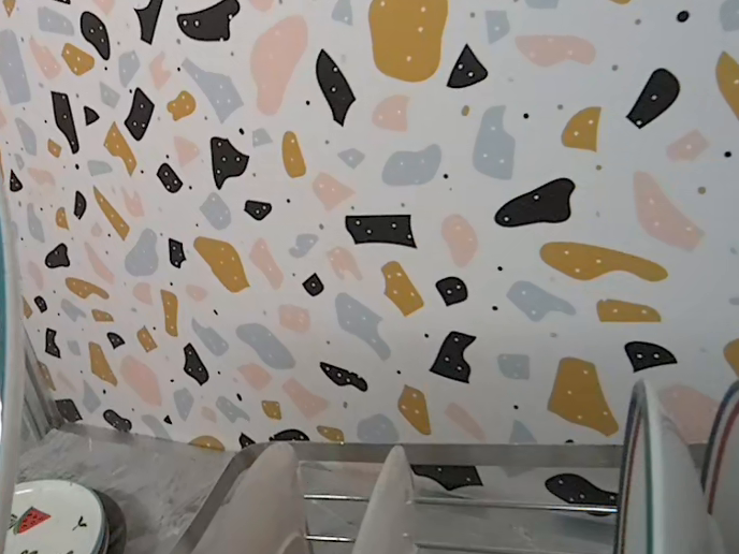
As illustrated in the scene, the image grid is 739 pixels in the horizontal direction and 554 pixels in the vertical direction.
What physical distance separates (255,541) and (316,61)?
330mm

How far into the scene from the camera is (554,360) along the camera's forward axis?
55.6 centimetres

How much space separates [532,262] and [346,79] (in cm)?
17.0

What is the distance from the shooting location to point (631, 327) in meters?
0.524

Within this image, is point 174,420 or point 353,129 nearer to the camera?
point 353,129

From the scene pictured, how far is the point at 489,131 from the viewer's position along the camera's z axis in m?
0.509

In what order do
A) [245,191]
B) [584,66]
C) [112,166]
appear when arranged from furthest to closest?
[112,166]
[245,191]
[584,66]

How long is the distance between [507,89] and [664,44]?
0.081 m

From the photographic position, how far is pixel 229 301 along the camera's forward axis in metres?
0.667

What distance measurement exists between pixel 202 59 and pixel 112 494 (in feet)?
1.309

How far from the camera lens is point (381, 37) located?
51.1 centimetres

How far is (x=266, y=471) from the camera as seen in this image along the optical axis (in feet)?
1.175

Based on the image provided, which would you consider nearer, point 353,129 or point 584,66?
point 584,66

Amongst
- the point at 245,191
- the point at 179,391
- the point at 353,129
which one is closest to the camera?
the point at 353,129

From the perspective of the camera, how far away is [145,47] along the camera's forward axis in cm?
59.0

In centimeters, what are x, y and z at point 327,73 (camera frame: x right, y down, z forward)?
(-3.6, -13.7, 53.6)

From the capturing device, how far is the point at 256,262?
63.4cm

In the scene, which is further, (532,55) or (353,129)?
(353,129)

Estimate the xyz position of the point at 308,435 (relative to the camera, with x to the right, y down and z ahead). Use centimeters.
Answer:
(-6.3, 13.9, 68.9)

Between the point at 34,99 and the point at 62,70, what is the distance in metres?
0.057

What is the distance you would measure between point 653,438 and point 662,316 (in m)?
0.256

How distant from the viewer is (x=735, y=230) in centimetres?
47.8

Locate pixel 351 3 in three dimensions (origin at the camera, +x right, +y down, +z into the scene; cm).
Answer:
(-1.8, -17.3, 51.0)
